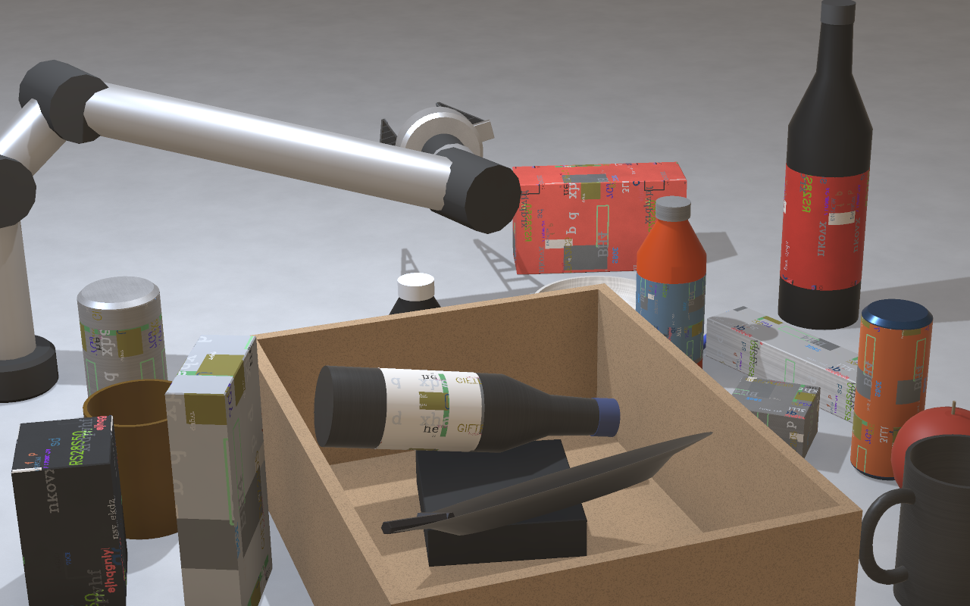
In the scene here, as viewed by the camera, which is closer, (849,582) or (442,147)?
(849,582)

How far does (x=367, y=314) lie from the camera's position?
164.7cm

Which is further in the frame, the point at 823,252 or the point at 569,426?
the point at 823,252

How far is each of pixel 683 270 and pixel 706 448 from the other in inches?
10.42

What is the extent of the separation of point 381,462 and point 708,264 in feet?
1.75

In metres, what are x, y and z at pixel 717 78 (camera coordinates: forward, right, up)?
(2.432, 0.331, 0.320)

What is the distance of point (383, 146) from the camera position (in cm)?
143.5

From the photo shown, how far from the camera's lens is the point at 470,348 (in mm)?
1360

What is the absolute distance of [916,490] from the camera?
1123mm

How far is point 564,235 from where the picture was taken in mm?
1725

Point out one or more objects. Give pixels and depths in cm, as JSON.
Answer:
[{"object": "can", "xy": [888, 380], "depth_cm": 129.1}]

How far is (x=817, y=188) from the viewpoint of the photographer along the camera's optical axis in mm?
1548

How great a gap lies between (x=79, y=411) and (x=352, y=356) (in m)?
0.28

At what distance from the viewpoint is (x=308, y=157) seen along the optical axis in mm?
1428

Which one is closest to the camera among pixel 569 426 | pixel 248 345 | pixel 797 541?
pixel 797 541

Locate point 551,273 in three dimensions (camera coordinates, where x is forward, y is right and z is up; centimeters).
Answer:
(173.9, 6.8, 3.0)

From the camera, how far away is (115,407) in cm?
129.3

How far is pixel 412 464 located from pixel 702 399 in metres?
0.26
